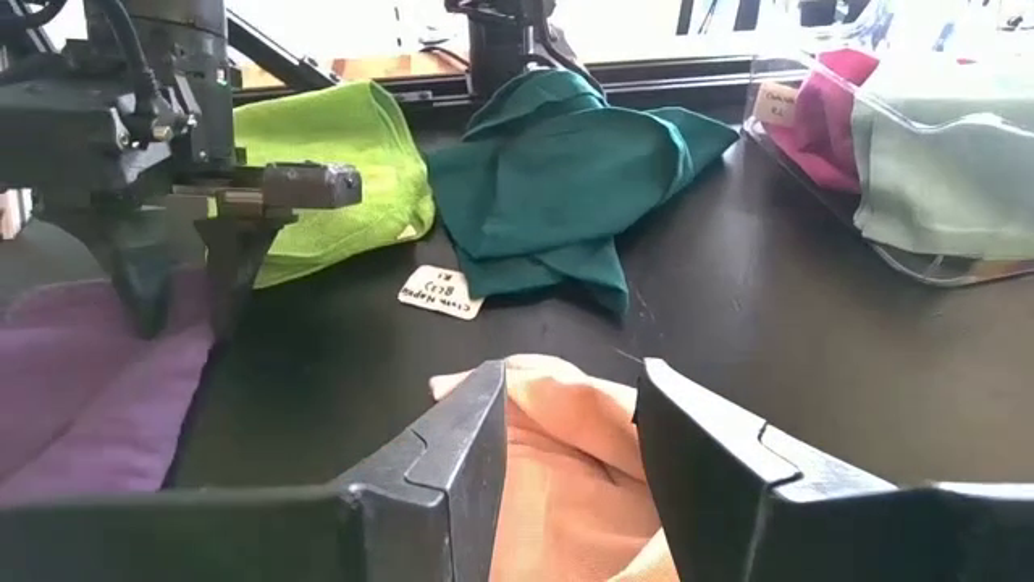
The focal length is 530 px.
Question: I'm curious how long the white tag is. I need it in centimetres.
Answer: 4.7 cm

Question: What's the depth of the peach cloth in this frame, in centimetres?
Answer: 20.1 cm

Question: Find the distance between the white tag and the camera. I need it in centimetres.
Answer: 31.2 cm

